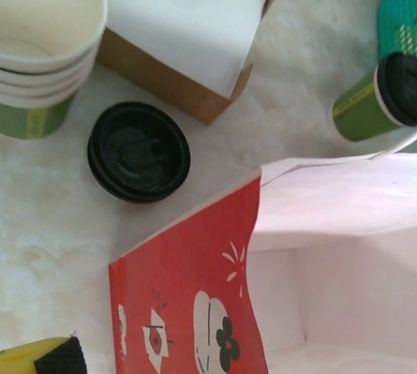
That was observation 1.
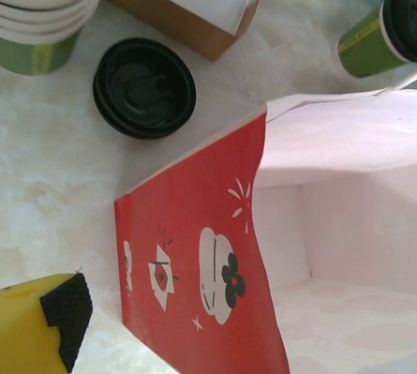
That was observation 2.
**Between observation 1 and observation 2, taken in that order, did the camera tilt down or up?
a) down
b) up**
a)

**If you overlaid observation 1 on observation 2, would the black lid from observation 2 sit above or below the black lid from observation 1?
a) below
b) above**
b)

